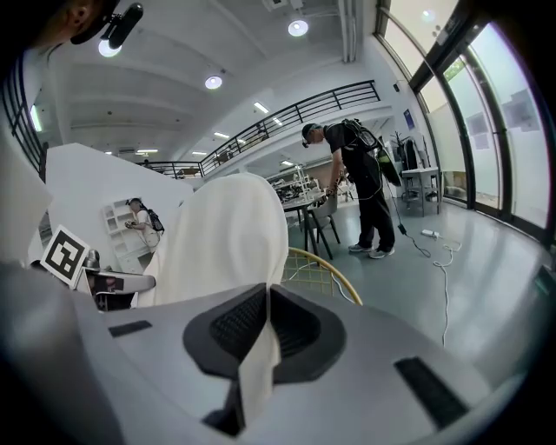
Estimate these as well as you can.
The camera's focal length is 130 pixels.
The camera sees point [344, 228] at a depth of 2.18 m.
The camera sees point [259, 131] at a depth of 4.01 m.
The distance between the lens and point [174, 142] is 5.02 m.
Comparing point [176, 136] with point [274, 127], the object at greater depth is point [176, 136].
